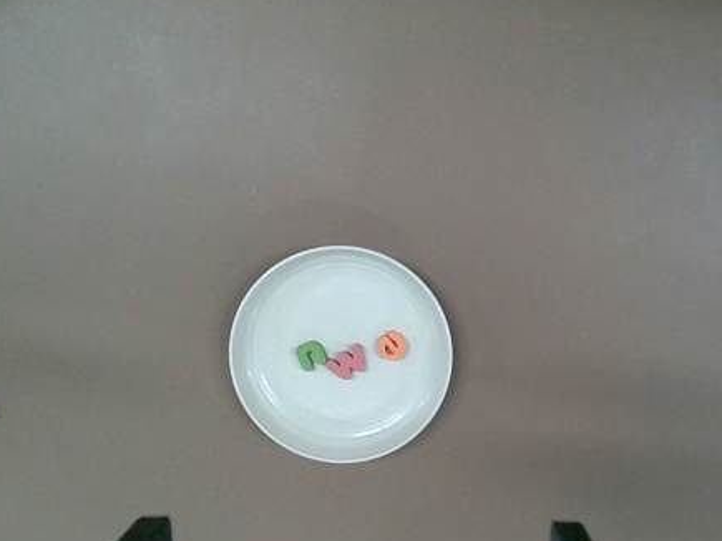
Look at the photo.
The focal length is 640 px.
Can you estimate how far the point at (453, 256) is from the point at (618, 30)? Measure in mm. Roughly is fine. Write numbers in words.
Two hundred thirty-nine millimetres.
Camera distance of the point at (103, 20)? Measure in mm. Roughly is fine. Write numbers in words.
Five hundred eighty-four millimetres.
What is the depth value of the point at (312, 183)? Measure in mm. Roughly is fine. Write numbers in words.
Five hundred eighty-two millimetres.
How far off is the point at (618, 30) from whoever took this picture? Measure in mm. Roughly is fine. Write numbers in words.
Five hundred forty-four millimetres.
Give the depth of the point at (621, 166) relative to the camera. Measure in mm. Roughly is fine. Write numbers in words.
Five hundred fifty-five millimetres.
